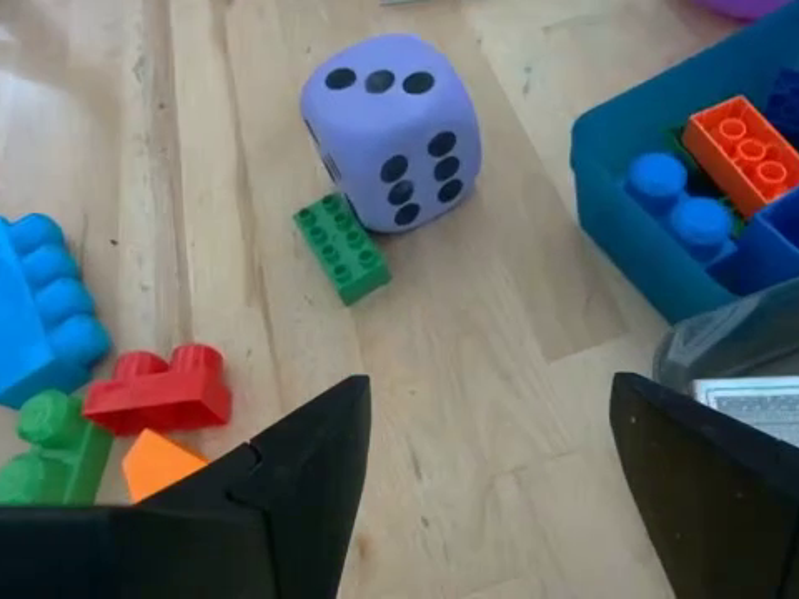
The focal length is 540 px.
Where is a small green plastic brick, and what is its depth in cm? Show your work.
Location: (343, 248)
Endpoints: (320, 261), (365, 233)
Apparent size = √((365 - 320)² + (261 - 233)²) = 53 px
Actual size ≈ 3.0 cm
Distance from the camera = focal length × actual size / apparent size = 540 × 3.0 / 53 = 30.6 cm
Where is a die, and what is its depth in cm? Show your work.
Location: (388, 110)
Endpoints: (354, 45), (439, 215)
Apparent size = √((439 - 354)² + (215 - 45)²) = 190 px
Actual size ≈ 10.3 cm
Distance from the camera = focal length × actual size / apparent size = 540 × 10.3 / 190 = 29.3 cm
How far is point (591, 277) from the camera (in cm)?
29.7
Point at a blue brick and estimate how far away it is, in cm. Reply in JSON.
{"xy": [37, 331], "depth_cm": 28.9}
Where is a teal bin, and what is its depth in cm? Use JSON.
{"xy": [791, 40], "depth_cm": 30.4}
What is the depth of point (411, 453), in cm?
26.5
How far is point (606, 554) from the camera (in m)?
0.233
